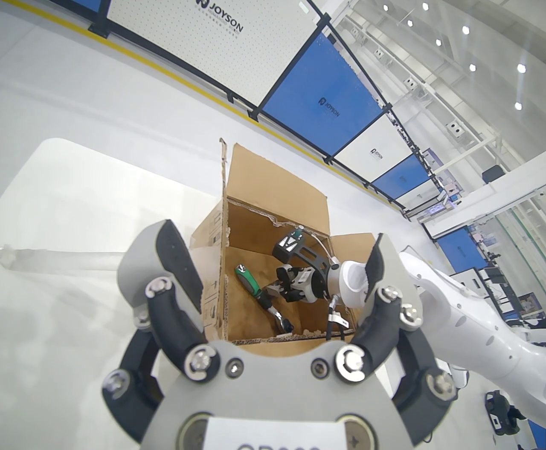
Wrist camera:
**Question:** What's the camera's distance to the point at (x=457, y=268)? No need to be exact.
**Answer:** 546 centimetres.

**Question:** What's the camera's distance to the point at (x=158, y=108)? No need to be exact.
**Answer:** 147 centimetres.

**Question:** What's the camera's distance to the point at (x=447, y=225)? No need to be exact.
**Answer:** 565 centimetres.

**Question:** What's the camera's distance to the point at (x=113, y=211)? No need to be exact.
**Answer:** 37 centimetres.

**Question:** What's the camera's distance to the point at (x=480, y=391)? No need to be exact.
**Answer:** 294 centimetres.

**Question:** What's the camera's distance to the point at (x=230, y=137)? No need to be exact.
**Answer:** 190 centimetres.

